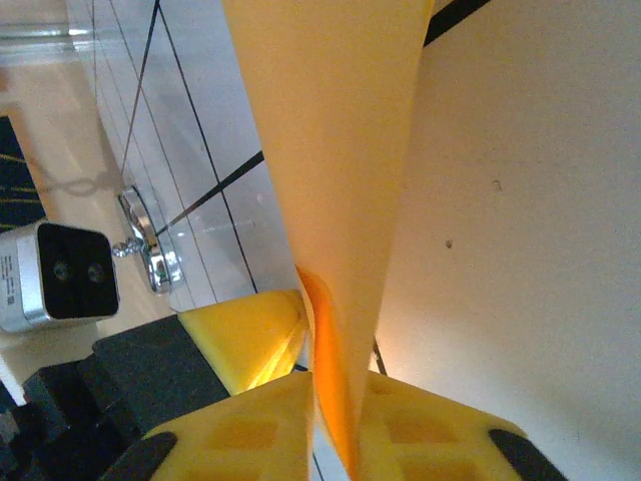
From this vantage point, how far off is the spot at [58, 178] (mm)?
I'd say 582 millimetres.
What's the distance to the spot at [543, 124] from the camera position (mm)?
Looks like 65 millimetres.
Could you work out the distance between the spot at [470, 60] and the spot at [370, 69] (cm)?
Looks like 2.3 centimetres.
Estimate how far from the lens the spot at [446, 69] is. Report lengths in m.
The camera is 0.076 metres from the spot at [446, 69].
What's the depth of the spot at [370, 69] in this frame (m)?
The depth is 0.087 metres.
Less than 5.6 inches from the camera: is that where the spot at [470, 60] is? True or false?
True.
